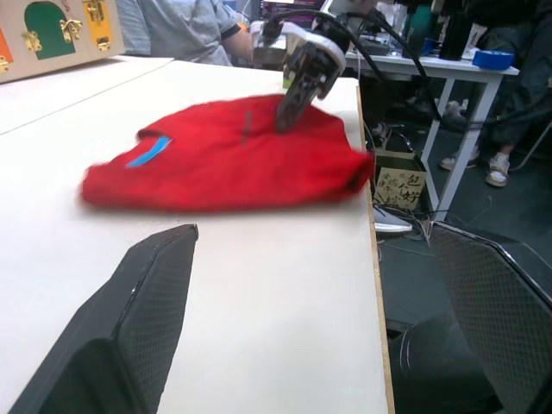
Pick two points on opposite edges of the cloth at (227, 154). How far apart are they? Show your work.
Physical size ≈ 22.9 cm
Endpoints: (99, 164), (349, 145)
Apparent size = √((349 - 99)² + (164 - 145)²) = 251 px
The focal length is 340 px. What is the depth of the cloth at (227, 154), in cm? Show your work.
Distance = focal length · physical size / apparent size = 340 · 22.9 / 251 = 31.0 cm
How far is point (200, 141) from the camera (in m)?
0.332
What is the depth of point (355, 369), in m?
0.159
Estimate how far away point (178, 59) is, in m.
0.914
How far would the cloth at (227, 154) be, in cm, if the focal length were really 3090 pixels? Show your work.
Distance = focal length · physical size / apparent size = 3090 · 22.9 / 251 = 281.9 cm
